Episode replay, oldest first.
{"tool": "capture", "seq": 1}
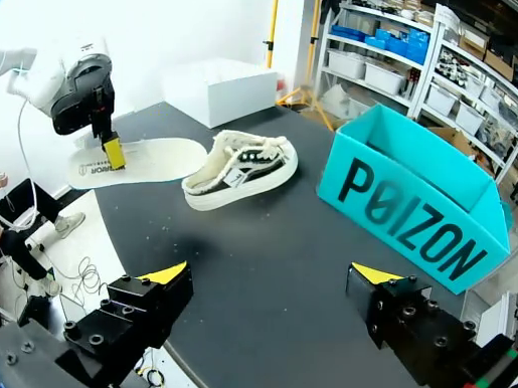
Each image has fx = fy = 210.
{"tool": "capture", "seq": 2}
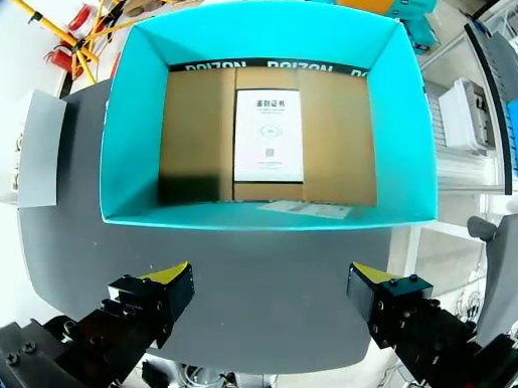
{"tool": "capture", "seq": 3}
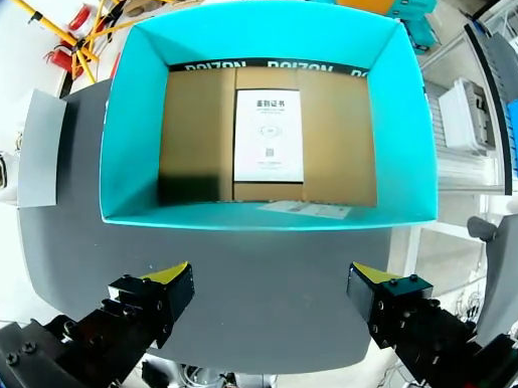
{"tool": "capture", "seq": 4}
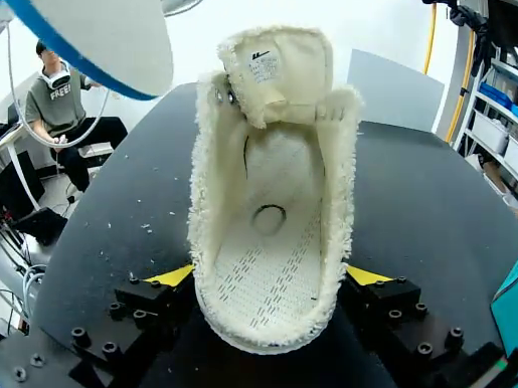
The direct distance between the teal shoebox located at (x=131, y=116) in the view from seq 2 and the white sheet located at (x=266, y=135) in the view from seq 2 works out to 0.221 m.
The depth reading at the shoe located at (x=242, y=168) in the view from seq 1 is 0.386 m.
